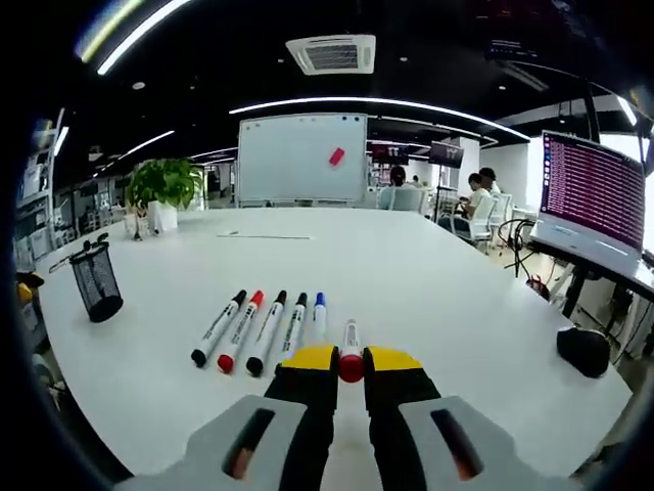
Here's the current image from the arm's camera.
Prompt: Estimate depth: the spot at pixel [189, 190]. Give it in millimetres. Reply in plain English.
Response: The z-distance from the camera to the spot at pixel [189, 190] is 681 millimeters.

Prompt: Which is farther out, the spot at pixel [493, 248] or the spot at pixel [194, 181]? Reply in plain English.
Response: Ranking the spot at pixel [493, 248] and the spot at pixel [194, 181] by depth, the farther comes out as the spot at pixel [493, 248].

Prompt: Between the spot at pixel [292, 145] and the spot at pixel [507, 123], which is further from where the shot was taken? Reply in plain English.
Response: As for the spot at pixel [507, 123] and the spot at pixel [292, 145], the farther away is the spot at pixel [507, 123].

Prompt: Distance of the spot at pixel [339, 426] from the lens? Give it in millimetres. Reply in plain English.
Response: The camera is separated from the spot at pixel [339, 426] by 113 millimeters.

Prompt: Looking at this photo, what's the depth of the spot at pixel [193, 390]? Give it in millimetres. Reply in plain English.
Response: In camera coordinates, the spot at pixel [193, 390] has a depth of 119 millimeters.

